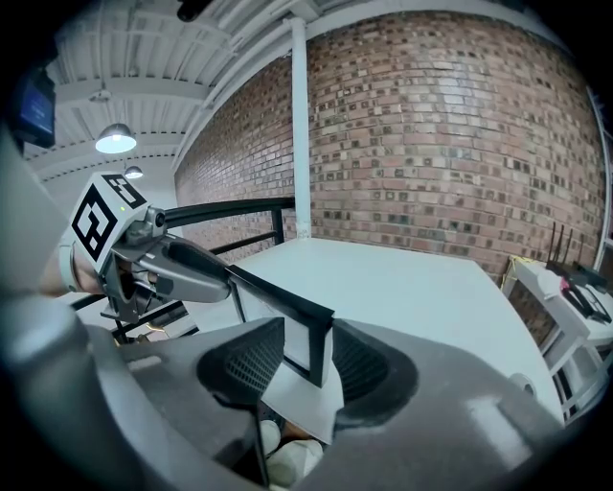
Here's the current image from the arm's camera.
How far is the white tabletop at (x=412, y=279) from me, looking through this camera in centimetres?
About 32.6 cm
